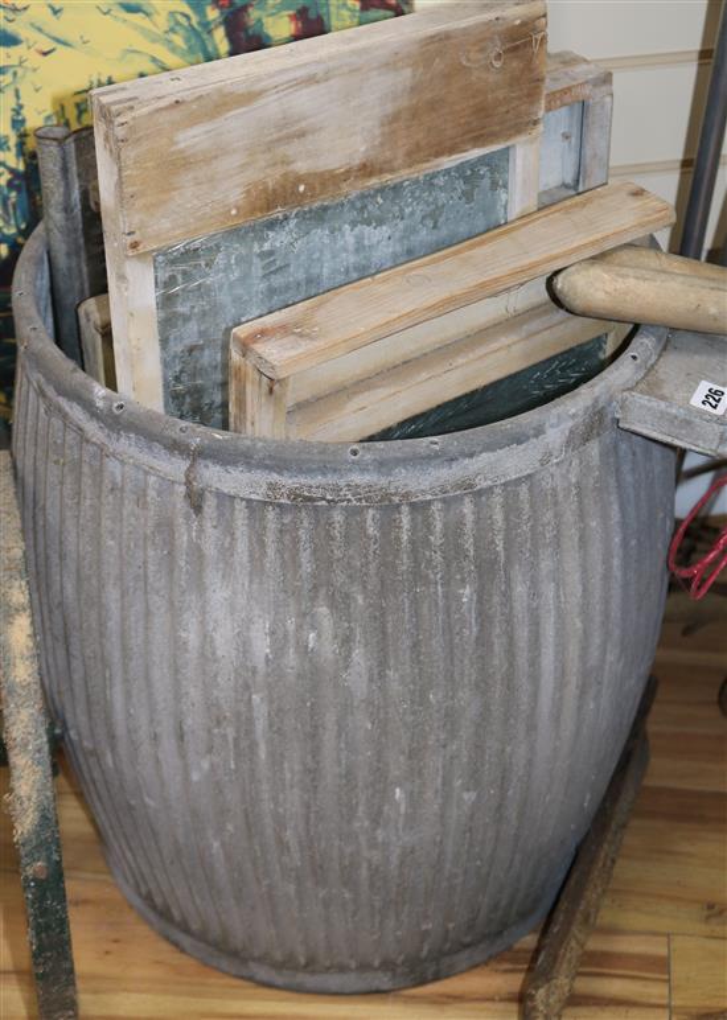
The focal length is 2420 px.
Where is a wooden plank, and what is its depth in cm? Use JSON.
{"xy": [451, 279], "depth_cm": 175.9}
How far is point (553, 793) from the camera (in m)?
1.84
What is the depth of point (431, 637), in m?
1.70
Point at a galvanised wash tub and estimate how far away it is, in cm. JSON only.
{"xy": [336, 665], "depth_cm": 169.7}
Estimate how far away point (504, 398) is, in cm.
185.8
